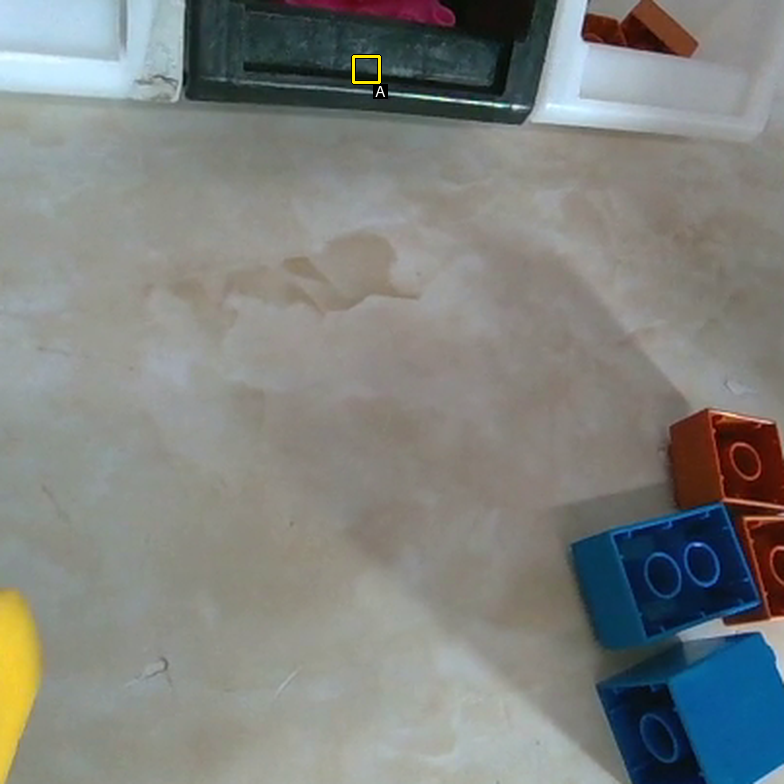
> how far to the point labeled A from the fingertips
~0.191 meters
